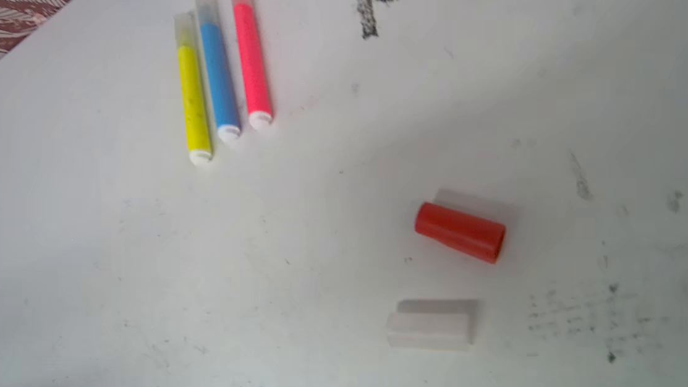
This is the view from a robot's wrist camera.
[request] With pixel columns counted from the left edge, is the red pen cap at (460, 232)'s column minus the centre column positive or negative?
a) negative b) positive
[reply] b) positive
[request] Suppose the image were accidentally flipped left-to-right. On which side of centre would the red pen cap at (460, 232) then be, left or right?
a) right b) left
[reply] b) left
